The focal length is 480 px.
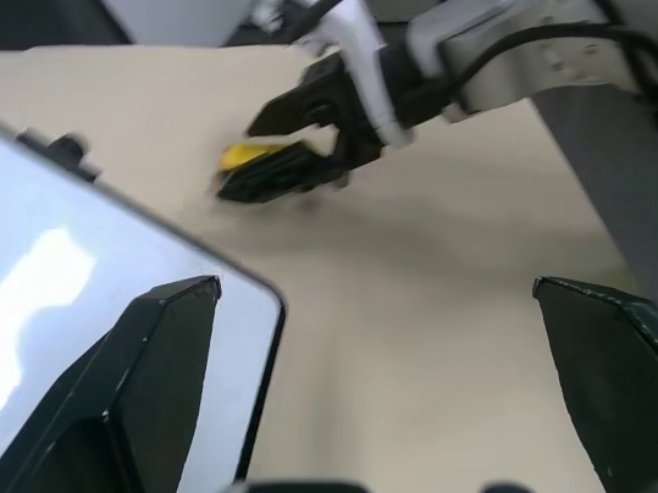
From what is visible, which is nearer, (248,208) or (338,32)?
(338,32)

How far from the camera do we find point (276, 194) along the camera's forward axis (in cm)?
31.3

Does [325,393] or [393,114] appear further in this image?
[393,114]

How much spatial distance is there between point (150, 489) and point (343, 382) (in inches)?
6.40

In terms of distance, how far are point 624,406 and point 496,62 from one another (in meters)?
0.209

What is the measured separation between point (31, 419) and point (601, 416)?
3.31 inches

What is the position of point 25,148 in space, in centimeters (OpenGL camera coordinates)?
(-13.1, 4.2, -20.7)

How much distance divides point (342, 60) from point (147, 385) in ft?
0.769

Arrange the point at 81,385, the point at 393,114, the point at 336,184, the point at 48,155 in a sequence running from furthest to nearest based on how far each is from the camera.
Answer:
the point at 336,184, the point at 393,114, the point at 48,155, the point at 81,385

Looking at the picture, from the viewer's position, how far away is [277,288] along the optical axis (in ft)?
0.883

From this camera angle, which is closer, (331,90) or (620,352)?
(620,352)

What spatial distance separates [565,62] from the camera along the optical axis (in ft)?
0.768

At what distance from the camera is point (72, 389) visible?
6.1 centimetres

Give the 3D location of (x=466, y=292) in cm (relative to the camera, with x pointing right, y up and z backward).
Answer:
(7.7, -2.6, -26.7)

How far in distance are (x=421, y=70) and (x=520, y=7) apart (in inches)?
2.12

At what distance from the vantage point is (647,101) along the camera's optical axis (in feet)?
0.723

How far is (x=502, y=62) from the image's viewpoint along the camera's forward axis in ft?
0.785

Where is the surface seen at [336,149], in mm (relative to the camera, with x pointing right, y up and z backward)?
(5, 58, -291)

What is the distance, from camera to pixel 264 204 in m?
0.333

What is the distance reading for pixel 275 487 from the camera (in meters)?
0.051

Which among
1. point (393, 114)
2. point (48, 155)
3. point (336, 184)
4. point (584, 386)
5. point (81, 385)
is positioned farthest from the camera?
point (336, 184)

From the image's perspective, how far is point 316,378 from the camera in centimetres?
22.4
